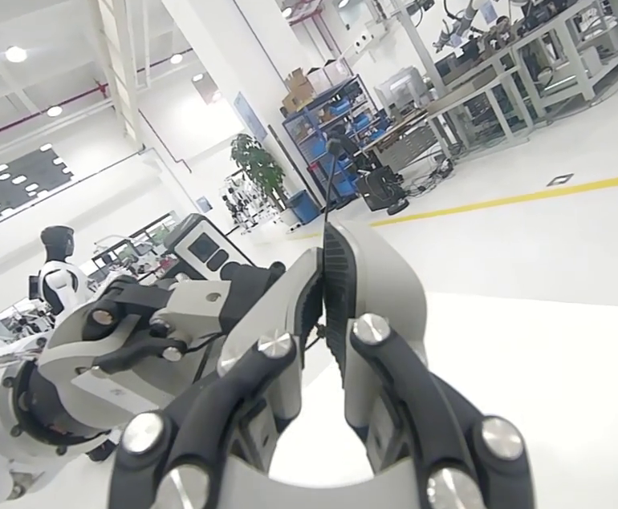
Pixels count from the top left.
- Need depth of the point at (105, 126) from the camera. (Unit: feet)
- 20.5 ft
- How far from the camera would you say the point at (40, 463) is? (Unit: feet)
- 0.7 ft
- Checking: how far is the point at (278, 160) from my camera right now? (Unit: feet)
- 16.8 ft
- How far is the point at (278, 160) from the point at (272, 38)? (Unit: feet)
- 5.0 ft
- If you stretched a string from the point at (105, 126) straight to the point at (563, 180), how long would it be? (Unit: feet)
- 22.2 ft
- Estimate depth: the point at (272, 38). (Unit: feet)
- 14.5 ft
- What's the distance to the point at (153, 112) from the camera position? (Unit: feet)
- 20.1 ft
